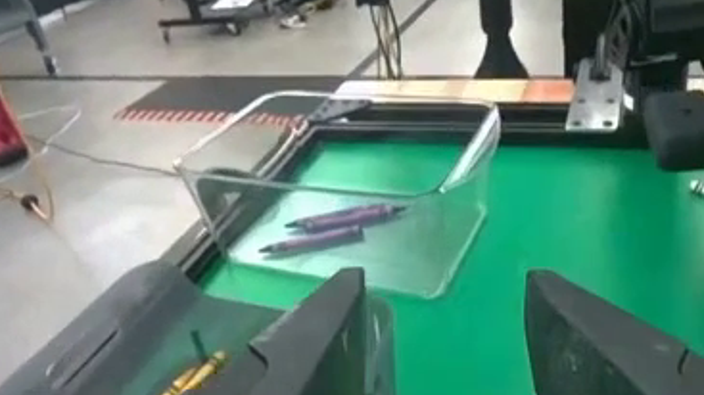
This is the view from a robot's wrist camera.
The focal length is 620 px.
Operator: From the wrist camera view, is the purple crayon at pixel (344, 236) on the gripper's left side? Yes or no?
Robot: Yes.
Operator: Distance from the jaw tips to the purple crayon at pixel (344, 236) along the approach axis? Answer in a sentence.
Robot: The approach depth from the fingertips to the purple crayon at pixel (344, 236) is about 34.9 cm.
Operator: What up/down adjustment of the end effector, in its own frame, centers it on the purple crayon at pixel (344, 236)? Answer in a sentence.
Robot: The gripper's vertical error to the purple crayon at pixel (344, 236), expressed in its own frame, is 14.7 cm down.
